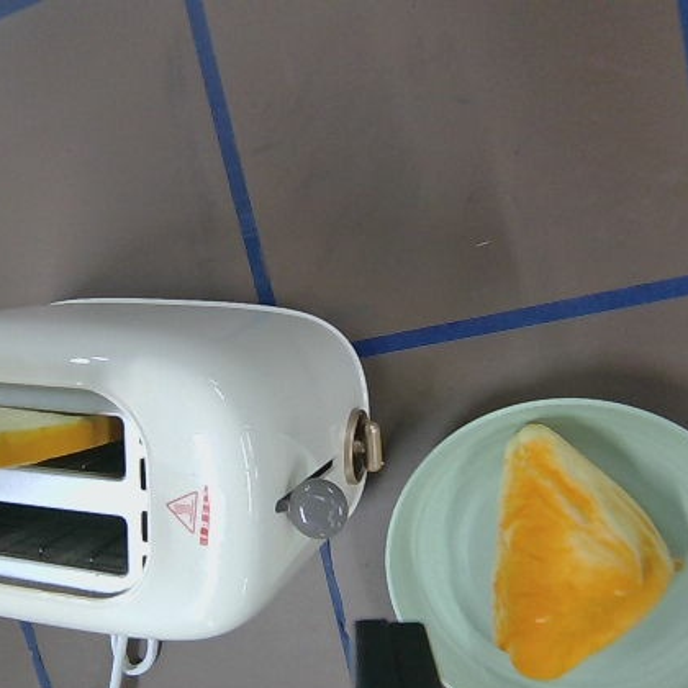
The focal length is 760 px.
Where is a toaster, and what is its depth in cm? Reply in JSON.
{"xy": [159, 533], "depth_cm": 30.0}
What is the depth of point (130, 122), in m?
0.439
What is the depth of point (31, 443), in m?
0.278
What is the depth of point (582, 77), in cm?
36.6
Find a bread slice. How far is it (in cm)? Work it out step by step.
Pixel: (585, 565)
Opposite edges: (495, 610), (619, 486)
Apparent size = √((619 − 495)² + (610 − 486)²) = 175 px
Real size ≈ 9.2 cm
Distance from the camera = focal length × real size ÷ apparent size = 760 × 9.2 ÷ 175 = 40.0 cm
